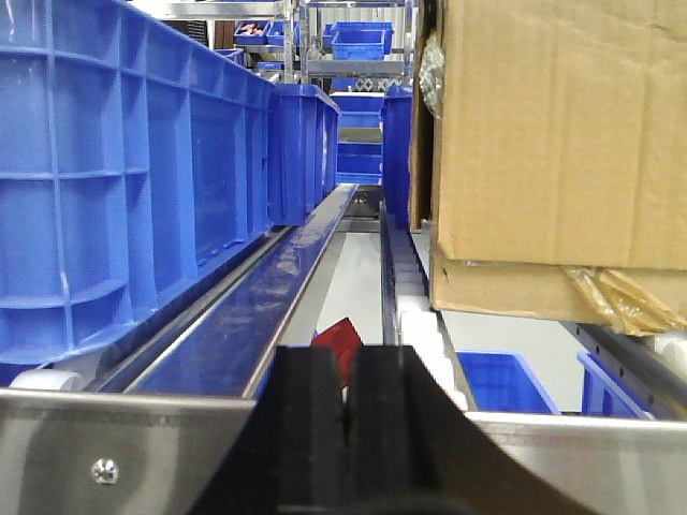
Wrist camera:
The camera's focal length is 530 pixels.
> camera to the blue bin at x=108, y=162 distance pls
25.6 cm
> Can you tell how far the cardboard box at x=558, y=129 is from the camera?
29.3 cm
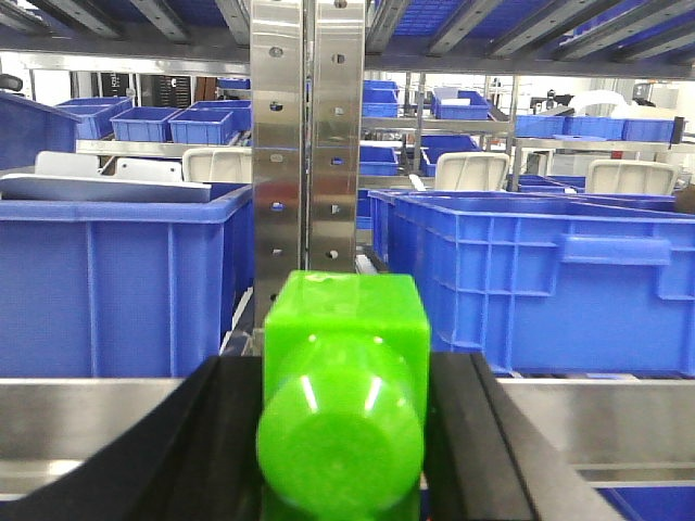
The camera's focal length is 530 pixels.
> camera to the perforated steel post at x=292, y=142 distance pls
54.3 cm
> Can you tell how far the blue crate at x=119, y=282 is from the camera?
45.0 cm
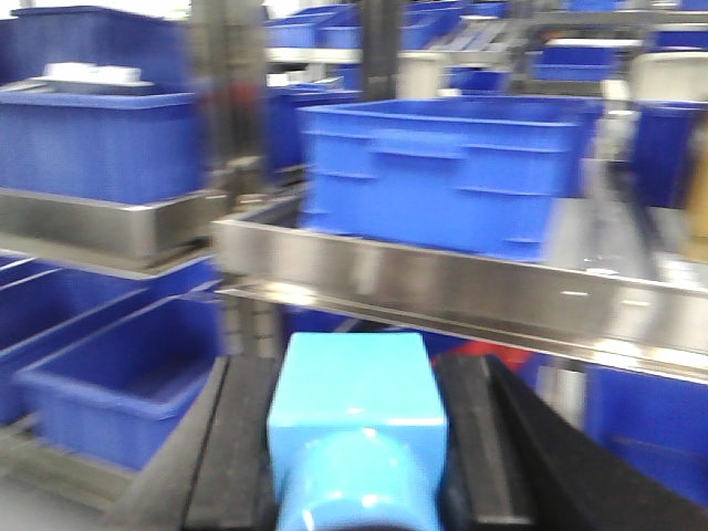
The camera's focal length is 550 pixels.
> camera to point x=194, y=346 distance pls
142.0 cm
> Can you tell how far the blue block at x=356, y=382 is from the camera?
10.2 cm
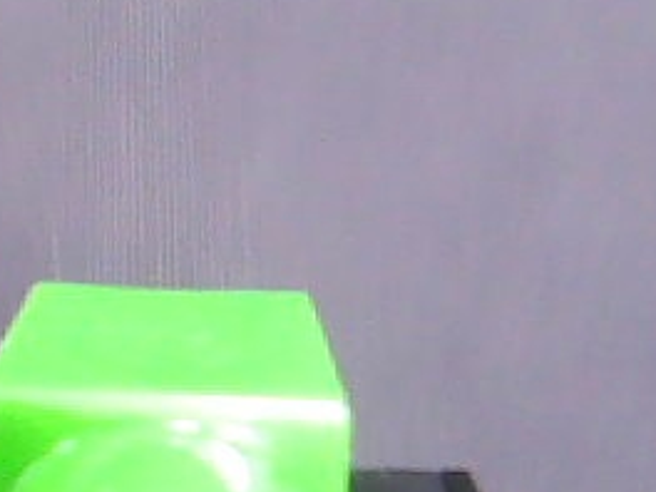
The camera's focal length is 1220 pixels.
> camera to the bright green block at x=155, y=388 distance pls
9.7 cm
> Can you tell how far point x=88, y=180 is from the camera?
32.6 cm
